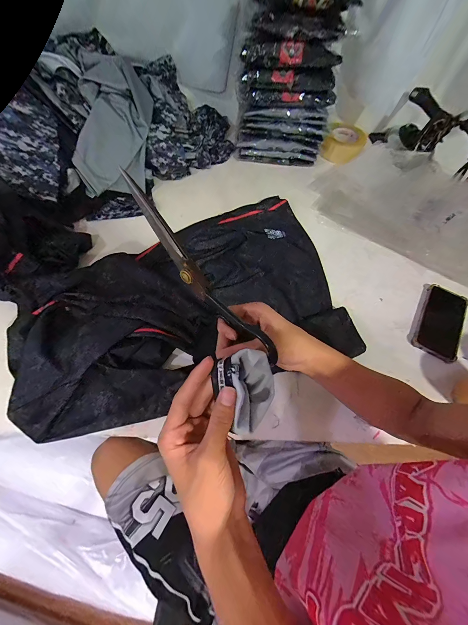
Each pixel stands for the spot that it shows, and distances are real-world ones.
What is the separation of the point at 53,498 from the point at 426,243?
1450 mm

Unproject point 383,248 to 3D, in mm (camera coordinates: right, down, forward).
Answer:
(355, -151, 594)

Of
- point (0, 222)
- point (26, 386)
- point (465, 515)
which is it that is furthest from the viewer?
point (0, 222)

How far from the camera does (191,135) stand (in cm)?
69.8

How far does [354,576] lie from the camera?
224 mm

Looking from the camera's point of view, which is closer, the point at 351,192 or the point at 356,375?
the point at 356,375

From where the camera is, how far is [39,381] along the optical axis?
16.23 inches

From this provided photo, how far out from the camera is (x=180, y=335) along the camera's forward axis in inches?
18.35

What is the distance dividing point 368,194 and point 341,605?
2.349 ft

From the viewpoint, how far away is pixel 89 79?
561mm

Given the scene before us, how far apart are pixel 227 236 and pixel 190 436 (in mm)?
473

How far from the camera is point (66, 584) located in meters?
0.832

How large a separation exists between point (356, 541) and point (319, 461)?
20.1 centimetres

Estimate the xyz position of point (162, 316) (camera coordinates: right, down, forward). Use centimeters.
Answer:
(-13.4, 0.7, 46.7)

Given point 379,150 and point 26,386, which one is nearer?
point 26,386

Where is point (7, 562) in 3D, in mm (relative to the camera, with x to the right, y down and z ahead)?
(-764, 844, 848)

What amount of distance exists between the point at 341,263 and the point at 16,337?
0.647m

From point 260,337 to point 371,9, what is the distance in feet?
3.129

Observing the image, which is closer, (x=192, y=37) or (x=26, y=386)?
(x=26, y=386)

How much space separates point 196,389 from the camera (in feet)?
0.718

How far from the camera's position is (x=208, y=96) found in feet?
2.464

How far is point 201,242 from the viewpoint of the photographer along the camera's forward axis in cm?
58.9

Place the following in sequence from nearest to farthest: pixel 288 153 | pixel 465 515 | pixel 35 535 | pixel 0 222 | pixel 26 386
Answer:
pixel 465 515
pixel 26 386
pixel 0 222
pixel 288 153
pixel 35 535
